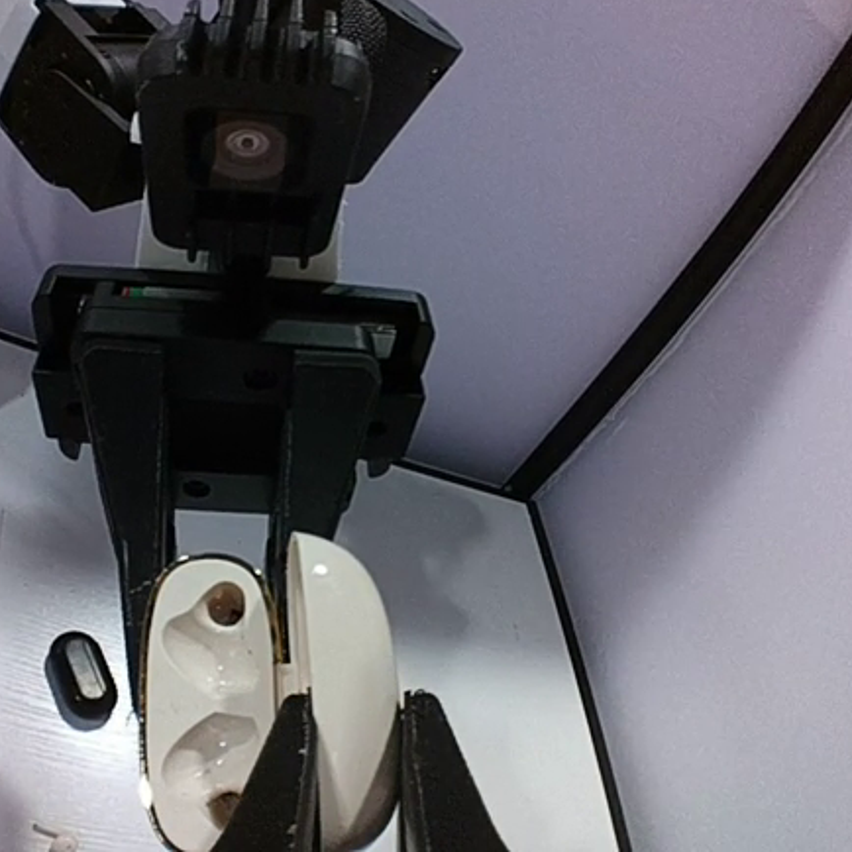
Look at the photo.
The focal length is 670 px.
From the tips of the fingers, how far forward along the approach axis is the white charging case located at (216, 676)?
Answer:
0.8 cm
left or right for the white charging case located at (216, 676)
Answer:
Left
